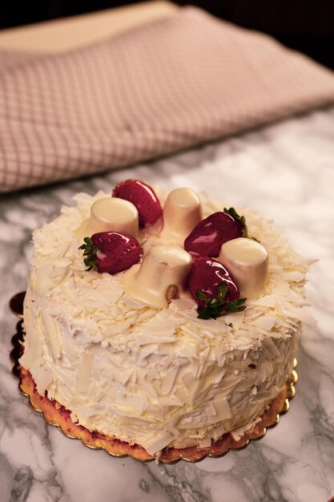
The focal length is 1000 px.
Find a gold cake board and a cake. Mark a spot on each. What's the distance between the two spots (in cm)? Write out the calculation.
Gold cake board: at (122, 447), depth ≈ 64.2 cm
Cake: at (162, 315), depth ≈ 61.0 cm
Offset across the image ≈ 9.0 cm
Depth offset = 64.2 - 61.0 = 3.2 cm
Distance = sqrt(offset across the image^2 + depth offset^2) = sqrt(9.0^2 + 3.2^2) = 9.6 cm
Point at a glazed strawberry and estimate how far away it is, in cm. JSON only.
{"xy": [110, 252], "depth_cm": 63.8}
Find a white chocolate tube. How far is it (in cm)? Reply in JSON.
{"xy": [158, 275], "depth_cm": 61.7}
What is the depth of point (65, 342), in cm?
62.2
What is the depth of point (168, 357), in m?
0.599
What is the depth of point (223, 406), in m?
0.623
